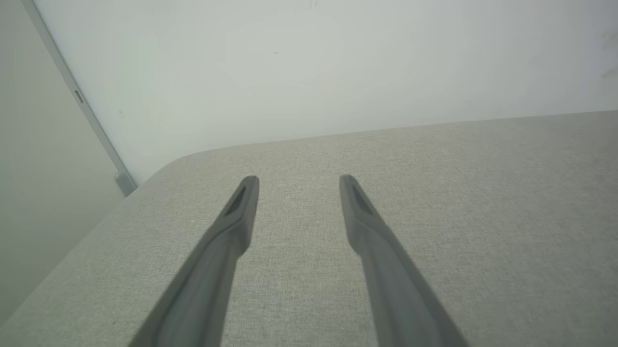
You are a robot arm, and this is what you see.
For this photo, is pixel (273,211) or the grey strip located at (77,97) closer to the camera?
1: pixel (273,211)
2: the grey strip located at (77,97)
1: pixel (273,211)
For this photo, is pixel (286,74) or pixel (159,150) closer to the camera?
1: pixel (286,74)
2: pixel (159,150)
1: pixel (286,74)
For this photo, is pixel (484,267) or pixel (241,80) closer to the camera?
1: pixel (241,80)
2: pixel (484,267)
2: pixel (484,267)
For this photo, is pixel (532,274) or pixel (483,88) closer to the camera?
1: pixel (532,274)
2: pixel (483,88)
1: pixel (532,274)
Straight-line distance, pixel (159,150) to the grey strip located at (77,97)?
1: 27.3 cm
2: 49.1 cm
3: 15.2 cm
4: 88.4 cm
1: 27.3 cm
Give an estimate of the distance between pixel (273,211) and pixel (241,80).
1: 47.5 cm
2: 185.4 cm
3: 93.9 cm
1: 47.5 cm
